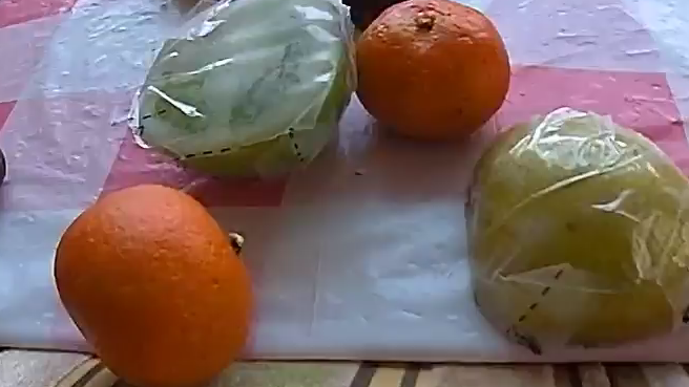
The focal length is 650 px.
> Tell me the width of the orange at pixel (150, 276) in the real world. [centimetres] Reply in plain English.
For the orange at pixel (150, 276), the width is 3.6 centimetres.
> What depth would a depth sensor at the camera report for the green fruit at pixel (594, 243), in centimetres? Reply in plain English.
Seen from the camera, the green fruit at pixel (594, 243) lies at a depth of 12.2 centimetres.
